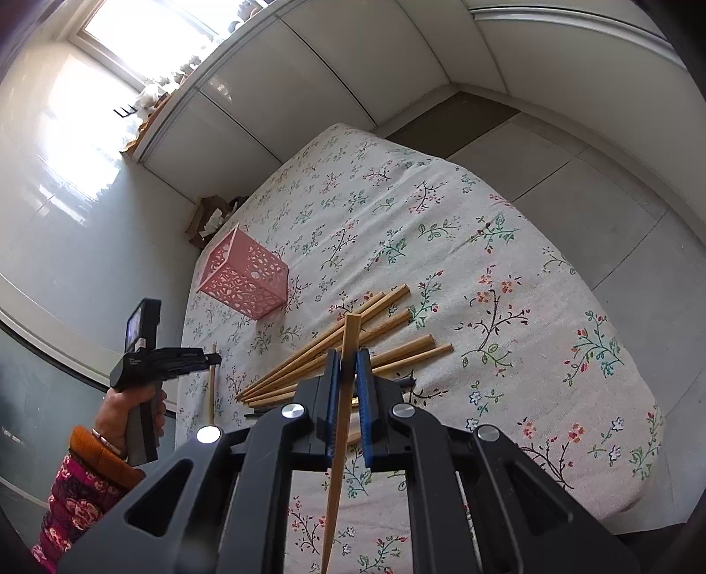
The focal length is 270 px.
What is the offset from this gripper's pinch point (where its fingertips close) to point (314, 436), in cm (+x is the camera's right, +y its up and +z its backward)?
(-1.1, -0.5, 5.9)

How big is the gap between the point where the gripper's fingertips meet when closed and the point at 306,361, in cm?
15.2

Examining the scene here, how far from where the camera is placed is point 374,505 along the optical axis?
0.510 ft

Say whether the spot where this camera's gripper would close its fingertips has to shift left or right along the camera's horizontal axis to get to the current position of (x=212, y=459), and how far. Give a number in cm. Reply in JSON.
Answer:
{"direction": "left", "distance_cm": 3.5}

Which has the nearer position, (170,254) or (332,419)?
(332,419)

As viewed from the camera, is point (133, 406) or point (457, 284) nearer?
point (457, 284)

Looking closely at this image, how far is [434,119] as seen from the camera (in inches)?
35.13

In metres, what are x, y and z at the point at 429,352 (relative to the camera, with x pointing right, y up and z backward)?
(0.060, -0.044, -0.192)

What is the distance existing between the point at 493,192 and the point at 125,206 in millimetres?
1025

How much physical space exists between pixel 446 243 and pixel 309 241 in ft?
0.699

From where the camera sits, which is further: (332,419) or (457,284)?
(457,284)

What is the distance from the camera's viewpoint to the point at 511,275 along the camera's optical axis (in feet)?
0.588

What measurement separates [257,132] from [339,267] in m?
0.875

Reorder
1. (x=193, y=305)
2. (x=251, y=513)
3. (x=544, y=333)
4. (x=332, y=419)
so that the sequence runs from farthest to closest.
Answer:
(x=193, y=305) → (x=544, y=333) → (x=332, y=419) → (x=251, y=513)

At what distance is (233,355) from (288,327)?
0.404 feet

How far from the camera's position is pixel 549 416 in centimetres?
11.9

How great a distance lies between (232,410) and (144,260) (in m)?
0.645

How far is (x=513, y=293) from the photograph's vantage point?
0.173 meters

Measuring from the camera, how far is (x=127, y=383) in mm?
222

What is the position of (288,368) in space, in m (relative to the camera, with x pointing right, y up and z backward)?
(-0.063, -0.080, -0.277)

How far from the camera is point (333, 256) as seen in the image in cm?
33.0

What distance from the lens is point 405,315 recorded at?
0.221 m

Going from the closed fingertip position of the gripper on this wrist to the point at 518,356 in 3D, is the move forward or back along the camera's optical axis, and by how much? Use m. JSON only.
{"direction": "forward", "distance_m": 0.022}

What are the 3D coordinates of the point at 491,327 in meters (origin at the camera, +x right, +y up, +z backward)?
(0.101, -0.025, -0.173)

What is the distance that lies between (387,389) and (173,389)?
53.5cm

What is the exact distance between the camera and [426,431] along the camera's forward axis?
0.067 m

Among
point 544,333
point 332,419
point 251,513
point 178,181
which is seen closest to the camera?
point 251,513
